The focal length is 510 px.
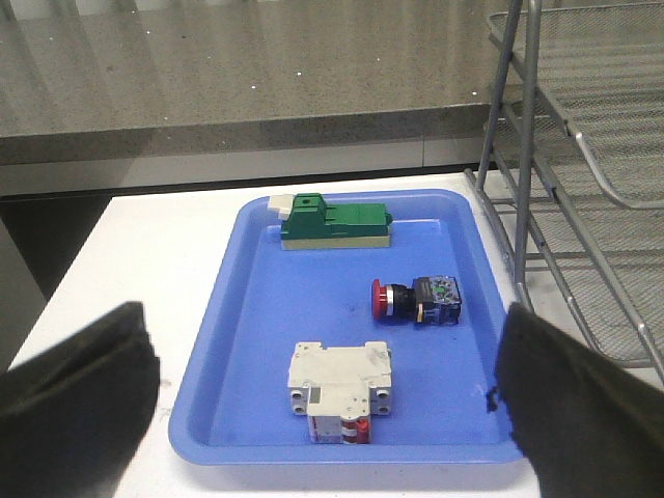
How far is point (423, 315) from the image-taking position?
1.465ft

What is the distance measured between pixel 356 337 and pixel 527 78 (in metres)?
0.257

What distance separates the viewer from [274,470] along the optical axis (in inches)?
14.09

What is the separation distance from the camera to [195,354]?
0.412 m

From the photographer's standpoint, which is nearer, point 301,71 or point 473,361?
point 473,361

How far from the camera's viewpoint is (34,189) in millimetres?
690

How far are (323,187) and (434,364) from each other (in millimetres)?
311

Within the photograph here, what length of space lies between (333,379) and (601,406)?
317 mm

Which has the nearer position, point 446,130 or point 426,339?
point 426,339

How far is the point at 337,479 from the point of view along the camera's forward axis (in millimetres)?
349

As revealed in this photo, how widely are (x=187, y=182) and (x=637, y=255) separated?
53.2 centimetres

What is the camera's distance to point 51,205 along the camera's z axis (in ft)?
2.312

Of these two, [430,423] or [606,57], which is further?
[606,57]

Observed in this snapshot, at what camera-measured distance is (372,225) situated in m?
0.537

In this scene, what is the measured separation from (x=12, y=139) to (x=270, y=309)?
415 mm

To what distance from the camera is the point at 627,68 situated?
504 millimetres

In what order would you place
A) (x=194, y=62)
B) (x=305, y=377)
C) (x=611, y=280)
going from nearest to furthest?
(x=611, y=280) < (x=305, y=377) < (x=194, y=62)

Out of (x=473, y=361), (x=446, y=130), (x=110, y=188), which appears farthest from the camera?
(x=110, y=188)

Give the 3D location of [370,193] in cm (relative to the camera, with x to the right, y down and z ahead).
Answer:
(4.4, -3.7, 58.6)

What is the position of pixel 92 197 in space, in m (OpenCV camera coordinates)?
(-0.327, -0.038, 0.696)

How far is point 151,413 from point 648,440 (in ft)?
0.265

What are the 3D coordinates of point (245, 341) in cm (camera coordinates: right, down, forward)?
(-7.9, 10.4, 45.7)

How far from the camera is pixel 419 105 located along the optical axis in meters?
0.622
